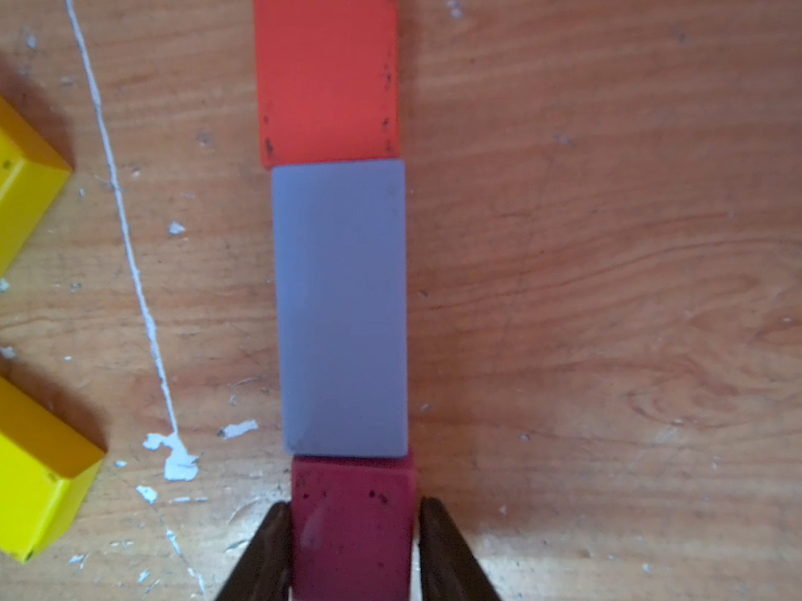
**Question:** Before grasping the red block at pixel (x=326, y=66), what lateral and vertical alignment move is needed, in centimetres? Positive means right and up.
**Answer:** -0.7, 9.4

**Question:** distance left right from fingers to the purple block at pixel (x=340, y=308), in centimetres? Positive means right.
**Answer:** -0.5

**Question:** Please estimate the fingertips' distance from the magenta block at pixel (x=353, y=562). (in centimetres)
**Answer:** 1.1

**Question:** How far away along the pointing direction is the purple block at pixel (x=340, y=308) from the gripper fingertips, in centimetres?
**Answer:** 1.2

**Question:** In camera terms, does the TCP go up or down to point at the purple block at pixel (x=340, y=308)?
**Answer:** up

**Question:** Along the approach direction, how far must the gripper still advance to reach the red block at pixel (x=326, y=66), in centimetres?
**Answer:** 3.0

